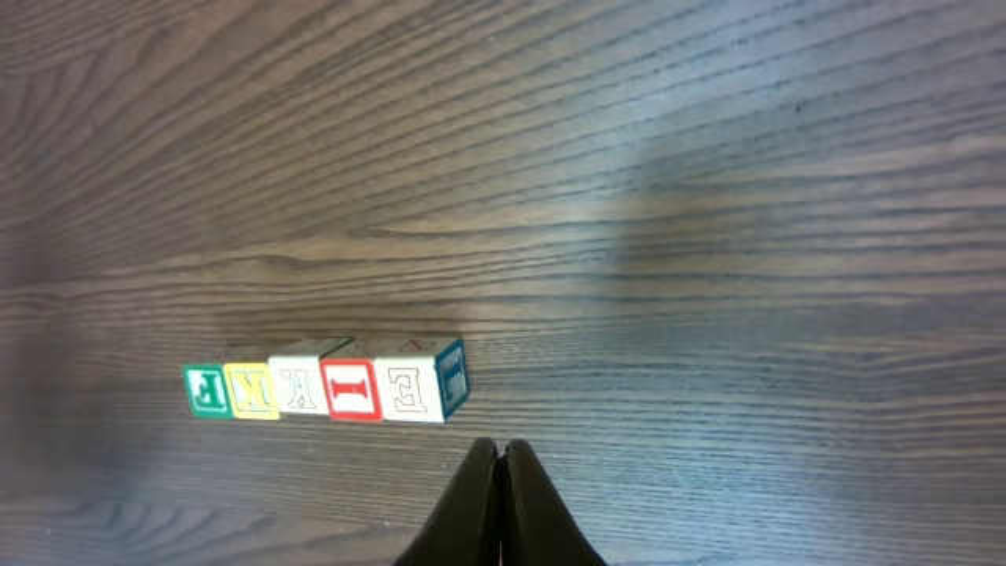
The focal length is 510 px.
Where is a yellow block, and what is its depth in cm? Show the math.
Position in the image: (249, 379)
Edge pixels: (245, 364), (256, 418)
Apparent span = √((256 - 245)² + (418 - 364)²) = 55 px
Actual span ≈ 2.8 cm
Distance from the camera = focal length · actual span / apparent span = 510 · 2.8 / 55 = 26.0 cm
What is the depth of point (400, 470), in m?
0.271
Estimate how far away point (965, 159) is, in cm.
16.7
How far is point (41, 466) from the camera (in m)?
0.382
